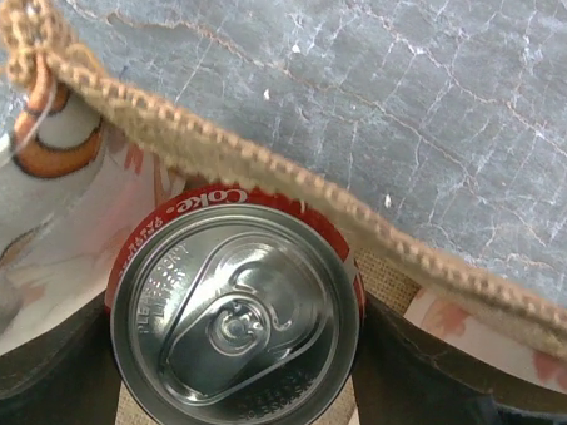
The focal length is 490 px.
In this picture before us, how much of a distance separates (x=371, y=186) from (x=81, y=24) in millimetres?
146

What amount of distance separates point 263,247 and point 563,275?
188 millimetres

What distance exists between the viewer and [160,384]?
0.104 m

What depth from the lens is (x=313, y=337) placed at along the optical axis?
0.108 m

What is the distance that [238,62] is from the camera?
22.0 cm

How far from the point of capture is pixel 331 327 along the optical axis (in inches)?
4.30

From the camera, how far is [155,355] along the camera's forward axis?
4.10 inches

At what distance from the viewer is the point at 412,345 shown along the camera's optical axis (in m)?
0.100

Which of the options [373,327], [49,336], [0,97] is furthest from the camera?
[0,97]

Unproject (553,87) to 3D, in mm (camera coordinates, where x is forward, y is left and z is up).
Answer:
(237, -123, 57)

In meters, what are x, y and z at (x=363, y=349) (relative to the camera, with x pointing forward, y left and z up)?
(0.127, -0.021, -0.036)

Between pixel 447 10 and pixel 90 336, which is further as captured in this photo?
pixel 447 10

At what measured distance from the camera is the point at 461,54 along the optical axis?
0.762 ft

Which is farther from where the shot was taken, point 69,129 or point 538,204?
point 538,204

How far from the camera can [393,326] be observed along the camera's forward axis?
0.365 ft

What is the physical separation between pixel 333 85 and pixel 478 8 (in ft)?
0.246

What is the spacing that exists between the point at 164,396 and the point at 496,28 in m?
0.217

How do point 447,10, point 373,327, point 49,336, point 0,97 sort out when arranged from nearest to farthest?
point 49,336 → point 373,327 → point 0,97 → point 447,10

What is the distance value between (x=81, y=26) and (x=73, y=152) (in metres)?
0.128

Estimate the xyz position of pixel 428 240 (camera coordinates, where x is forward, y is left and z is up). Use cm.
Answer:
(22.8, -6.6, -1.3)

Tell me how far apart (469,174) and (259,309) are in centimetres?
16.0

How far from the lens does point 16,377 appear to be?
77 mm
